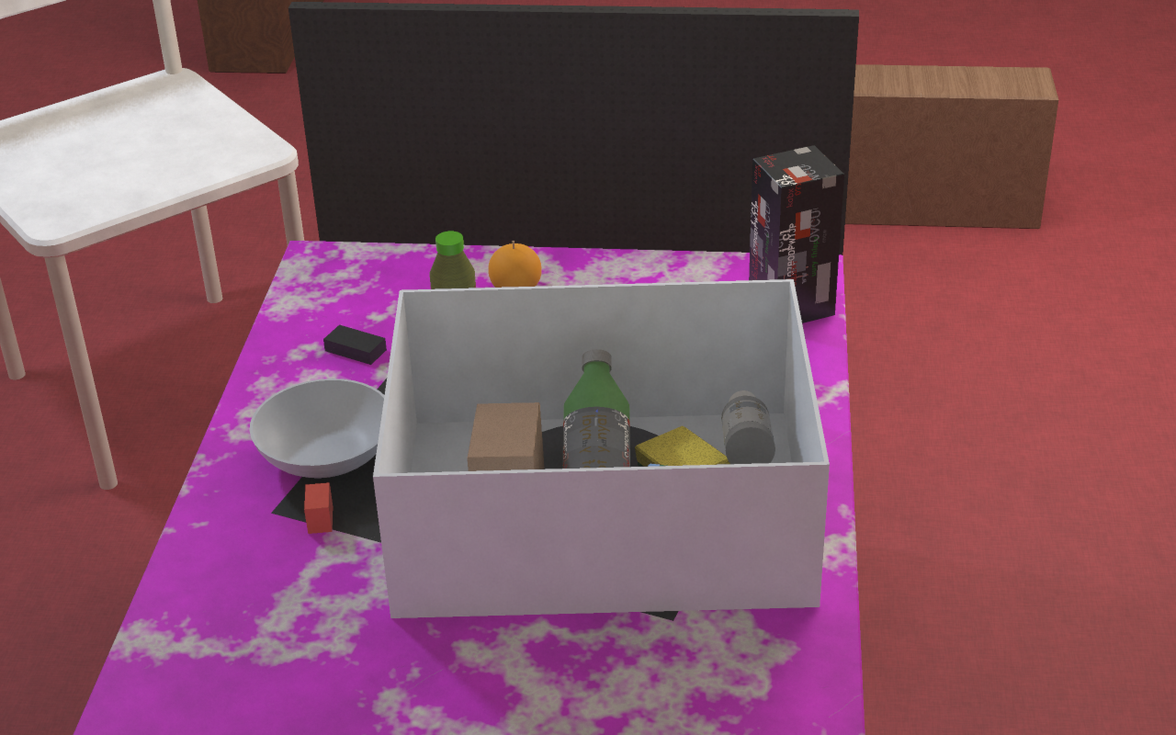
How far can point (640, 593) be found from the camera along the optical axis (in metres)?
1.625

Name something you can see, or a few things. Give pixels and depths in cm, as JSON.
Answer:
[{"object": "bowl", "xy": [319, 427], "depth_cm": 187.3}, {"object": "block", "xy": [355, 344], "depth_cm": 197.8}]

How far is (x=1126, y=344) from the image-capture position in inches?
119.44

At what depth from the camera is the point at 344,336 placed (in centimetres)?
199.2

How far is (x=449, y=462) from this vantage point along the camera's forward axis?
1823mm

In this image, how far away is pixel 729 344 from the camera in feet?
5.985

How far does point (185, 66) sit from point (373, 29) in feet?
6.413

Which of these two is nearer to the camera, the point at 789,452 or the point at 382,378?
the point at 789,452

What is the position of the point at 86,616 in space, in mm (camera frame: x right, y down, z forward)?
(-727, 360, 2548)

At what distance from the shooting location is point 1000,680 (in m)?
2.397

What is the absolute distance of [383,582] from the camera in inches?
66.22

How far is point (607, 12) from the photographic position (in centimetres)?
216.0

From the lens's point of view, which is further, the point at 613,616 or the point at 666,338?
the point at 666,338

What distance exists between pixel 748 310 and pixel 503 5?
61.1 cm

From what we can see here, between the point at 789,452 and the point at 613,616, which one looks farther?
the point at 789,452

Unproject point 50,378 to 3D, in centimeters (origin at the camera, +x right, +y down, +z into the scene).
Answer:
(-92.7, 2.0, 303.4)

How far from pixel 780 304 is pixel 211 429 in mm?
621

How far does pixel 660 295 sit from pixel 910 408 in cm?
121.3
